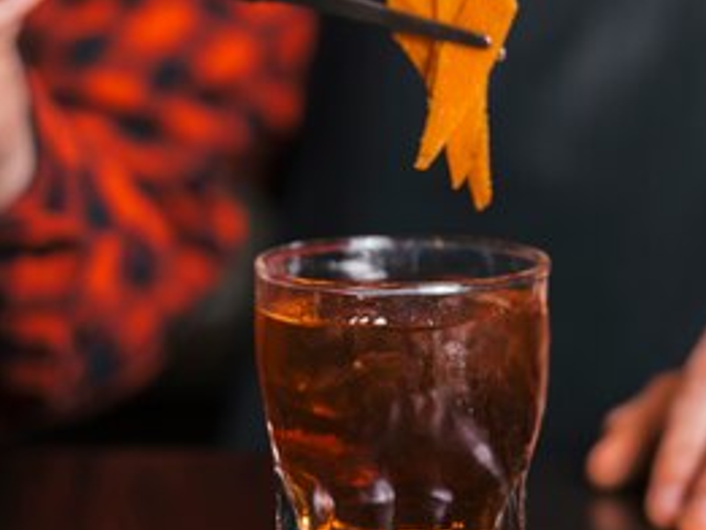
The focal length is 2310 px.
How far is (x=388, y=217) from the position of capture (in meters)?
1.56

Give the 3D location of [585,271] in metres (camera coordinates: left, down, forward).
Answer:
(-0.16, 0.00, 1.57)

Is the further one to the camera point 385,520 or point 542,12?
point 542,12

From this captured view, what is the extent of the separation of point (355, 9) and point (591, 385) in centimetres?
75

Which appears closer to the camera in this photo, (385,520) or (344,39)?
(385,520)

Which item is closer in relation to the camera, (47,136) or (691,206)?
(47,136)

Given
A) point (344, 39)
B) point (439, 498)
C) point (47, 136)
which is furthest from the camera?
point (344, 39)

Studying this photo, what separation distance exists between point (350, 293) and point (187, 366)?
157 centimetres

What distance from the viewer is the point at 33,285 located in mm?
1379

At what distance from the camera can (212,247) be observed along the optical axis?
5.21 feet

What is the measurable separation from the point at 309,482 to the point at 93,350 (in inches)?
25.5

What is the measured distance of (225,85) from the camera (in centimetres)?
157

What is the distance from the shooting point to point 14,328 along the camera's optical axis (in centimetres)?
140

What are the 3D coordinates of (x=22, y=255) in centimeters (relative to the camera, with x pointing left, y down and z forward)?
(19, -1, 136)

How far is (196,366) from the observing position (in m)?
2.35

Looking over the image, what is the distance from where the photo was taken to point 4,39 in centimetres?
114

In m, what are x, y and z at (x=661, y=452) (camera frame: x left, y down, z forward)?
(-0.13, 0.08, 1.00)

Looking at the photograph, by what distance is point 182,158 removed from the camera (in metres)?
1.56

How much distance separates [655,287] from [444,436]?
78 cm

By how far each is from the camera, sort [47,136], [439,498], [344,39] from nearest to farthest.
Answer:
[439,498] < [47,136] < [344,39]

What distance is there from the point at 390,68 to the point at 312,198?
130 millimetres

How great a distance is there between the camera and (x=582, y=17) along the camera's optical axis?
1564mm

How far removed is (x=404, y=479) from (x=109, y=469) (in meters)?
0.29
